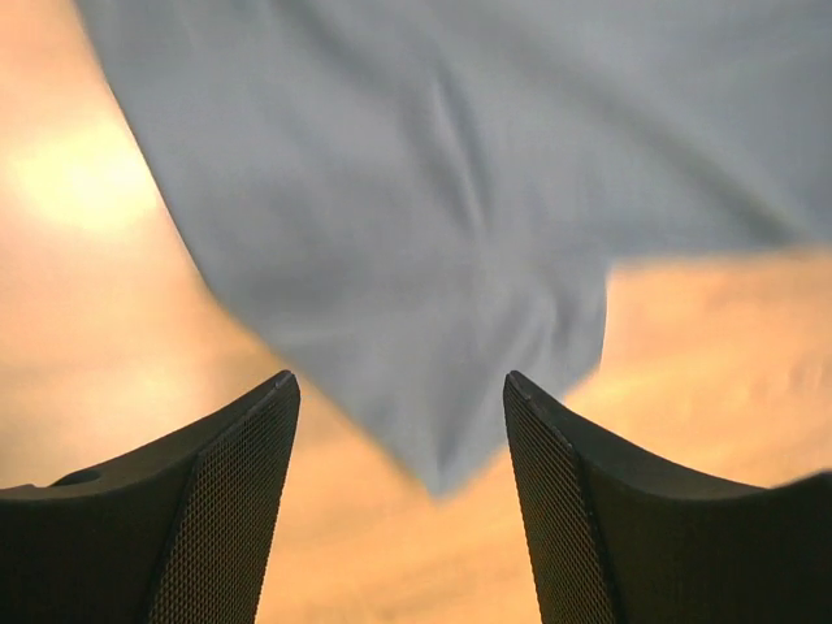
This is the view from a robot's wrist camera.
- if the hand moves 0.073 m straight ahead, does it still fall short of the sleeve seen at (429,377)
(yes/no)
- no
- Is the robot's tool lined up with the sleeve seen at (429,377), allowing 0.04 m of error? (yes/no)
- no
